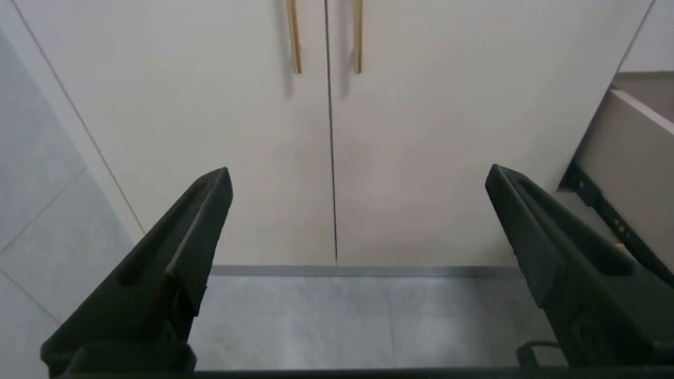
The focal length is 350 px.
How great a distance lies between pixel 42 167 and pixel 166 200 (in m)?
0.193

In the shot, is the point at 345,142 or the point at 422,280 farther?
the point at 422,280

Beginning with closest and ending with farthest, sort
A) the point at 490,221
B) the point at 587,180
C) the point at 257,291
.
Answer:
the point at 587,180 < the point at 490,221 < the point at 257,291

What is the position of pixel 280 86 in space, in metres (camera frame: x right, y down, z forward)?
(-0.082, -0.159, 0.514)

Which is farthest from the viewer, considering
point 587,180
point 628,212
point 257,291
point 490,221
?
point 257,291

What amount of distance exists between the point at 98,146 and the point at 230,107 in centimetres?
25.0

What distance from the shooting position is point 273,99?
0.527m

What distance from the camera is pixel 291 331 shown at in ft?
2.668

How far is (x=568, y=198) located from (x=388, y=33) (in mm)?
451

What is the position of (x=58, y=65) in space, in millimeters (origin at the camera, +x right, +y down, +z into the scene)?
(-399, -184, 495)

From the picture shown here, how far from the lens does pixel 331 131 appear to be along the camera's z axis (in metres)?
0.565

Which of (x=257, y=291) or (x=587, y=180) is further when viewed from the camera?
(x=257, y=291)

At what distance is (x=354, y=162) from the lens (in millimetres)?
607

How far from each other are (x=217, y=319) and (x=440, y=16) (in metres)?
0.786

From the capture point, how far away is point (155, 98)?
0.526 m

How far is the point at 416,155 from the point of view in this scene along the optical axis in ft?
1.949

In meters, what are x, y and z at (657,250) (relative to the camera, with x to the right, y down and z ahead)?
(0.422, 0.074, 0.450)

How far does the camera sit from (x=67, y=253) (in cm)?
57.9

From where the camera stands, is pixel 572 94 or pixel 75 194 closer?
pixel 572 94

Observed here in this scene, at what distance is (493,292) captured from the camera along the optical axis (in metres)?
0.868

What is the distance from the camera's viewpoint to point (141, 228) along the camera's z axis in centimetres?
71.8

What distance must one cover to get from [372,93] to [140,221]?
0.530 metres

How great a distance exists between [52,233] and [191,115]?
0.292 meters
